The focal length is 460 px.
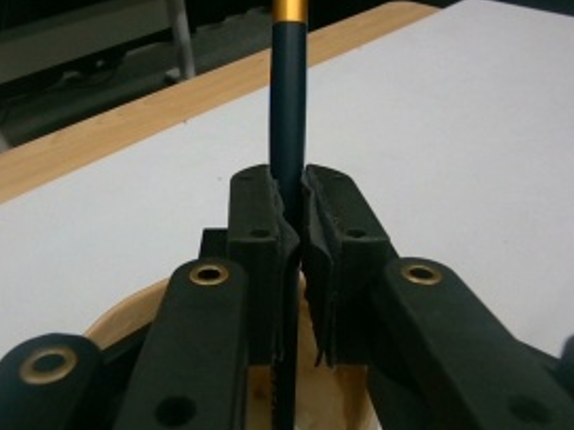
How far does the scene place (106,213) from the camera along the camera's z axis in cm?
26.4

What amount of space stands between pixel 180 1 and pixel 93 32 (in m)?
0.33

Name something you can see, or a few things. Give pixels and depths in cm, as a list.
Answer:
- dark shaft (288, 98): 9.2 cm

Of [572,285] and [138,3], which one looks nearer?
[572,285]

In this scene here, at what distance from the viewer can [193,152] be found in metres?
0.31

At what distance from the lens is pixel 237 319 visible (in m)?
0.06

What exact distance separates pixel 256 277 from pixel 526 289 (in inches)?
7.43

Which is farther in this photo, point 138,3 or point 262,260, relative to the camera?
point 138,3

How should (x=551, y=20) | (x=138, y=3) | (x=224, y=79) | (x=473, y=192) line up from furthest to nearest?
(x=138, y=3)
(x=551, y=20)
(x=224, y=79)
(x=473, y=192)

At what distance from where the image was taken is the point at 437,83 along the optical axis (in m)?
0.39

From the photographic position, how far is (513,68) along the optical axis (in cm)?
40.5

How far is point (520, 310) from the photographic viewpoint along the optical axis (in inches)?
8.32

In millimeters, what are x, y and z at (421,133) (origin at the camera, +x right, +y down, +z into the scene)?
(93, -57, 327)

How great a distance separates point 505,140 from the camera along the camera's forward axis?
0.32 metres

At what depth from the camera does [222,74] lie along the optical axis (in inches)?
17.92

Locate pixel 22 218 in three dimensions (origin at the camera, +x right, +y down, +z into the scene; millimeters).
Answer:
(-158, 2, 262)

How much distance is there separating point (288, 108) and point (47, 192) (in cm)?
24.2

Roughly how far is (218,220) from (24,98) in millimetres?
1943
